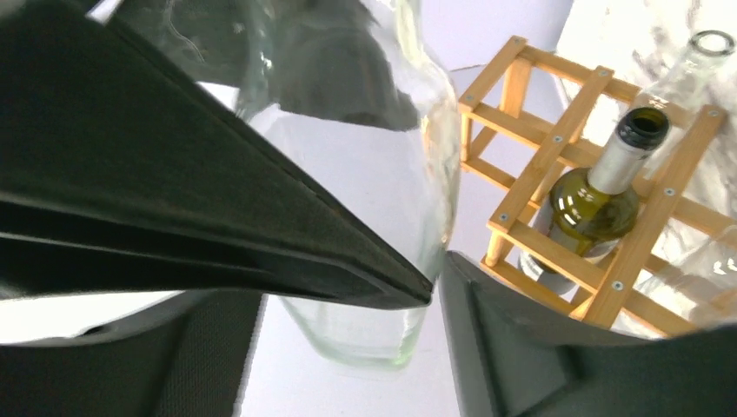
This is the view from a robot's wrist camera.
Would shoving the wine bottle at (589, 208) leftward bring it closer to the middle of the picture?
yes
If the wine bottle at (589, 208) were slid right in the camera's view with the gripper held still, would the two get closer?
no
